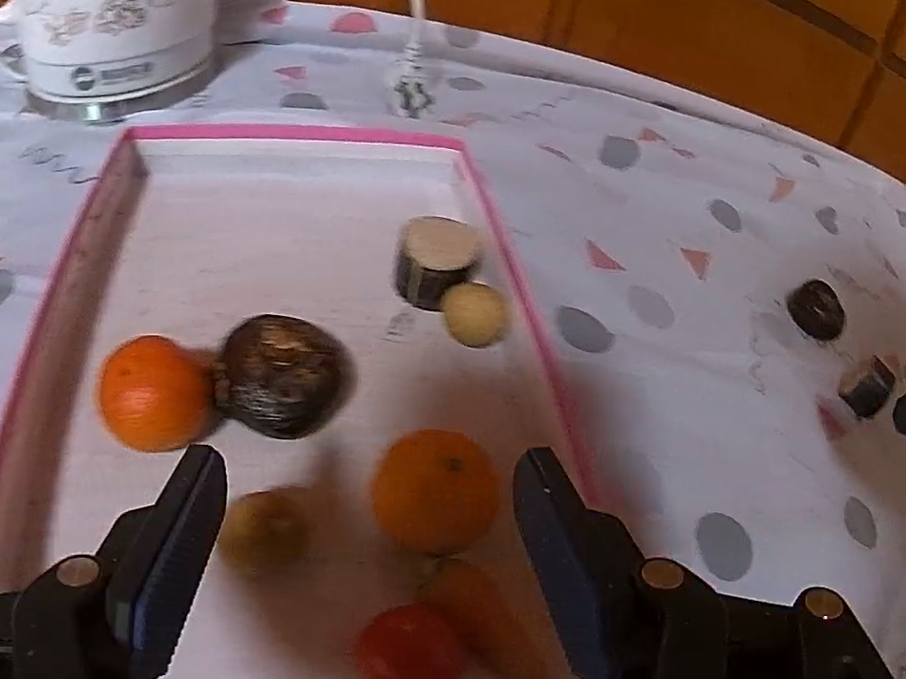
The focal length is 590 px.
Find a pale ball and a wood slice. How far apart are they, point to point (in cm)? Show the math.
Pale ball: pixel (473, 314), depth ≈ 23.5 cm
Wood slice: pixel (436, 254), depth ≈ 24.7 cm
Offset across the image ≈ 2.8 cm
Depth offset = 24.7 − 23.5 = 1.2 cm
Straight-line distance = √(offset across the image² + depth offset²) = √(2.8² + 1.2²) = 3.0 cm
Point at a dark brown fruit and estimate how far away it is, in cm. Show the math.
Position in the image: (289, 376)
Opposite edges: (257, 433), (308, 321)
Size in pixels = √((308 − 257)² + (433 − 321)²) = 123 px
Actual size ≈ 4.4 cm
Depth = focal length × actual size / size in pixels = 590 × 4.4 / 123 = 21.1 cm
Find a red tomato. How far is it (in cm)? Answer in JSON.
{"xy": [408, 651], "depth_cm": 13.5}
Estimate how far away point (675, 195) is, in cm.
37.5
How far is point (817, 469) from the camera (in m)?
0.22
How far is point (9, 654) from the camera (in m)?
0.06
